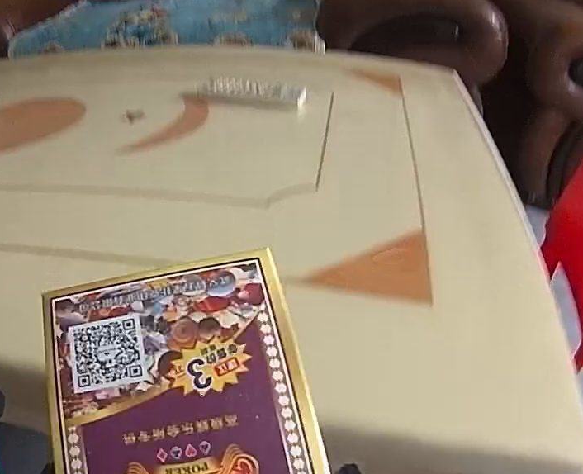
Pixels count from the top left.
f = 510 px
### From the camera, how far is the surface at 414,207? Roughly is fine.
Roughly 48 centimetres

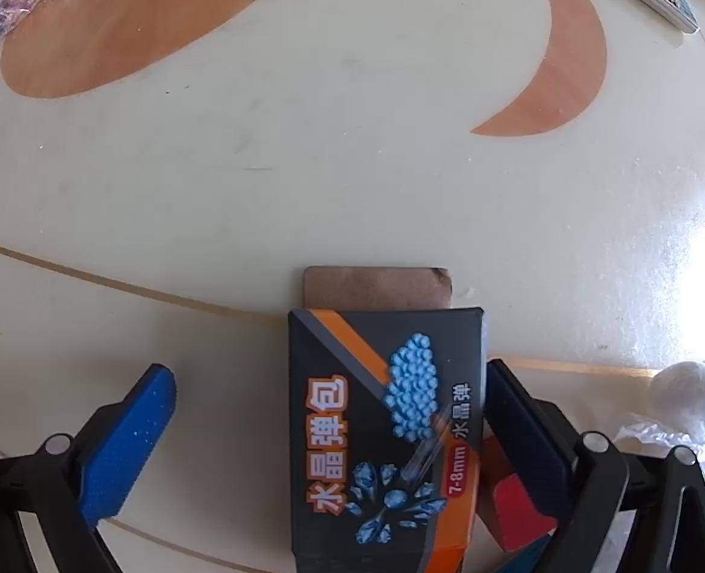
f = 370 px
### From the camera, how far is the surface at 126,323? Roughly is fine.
Roughly 12 centimetres

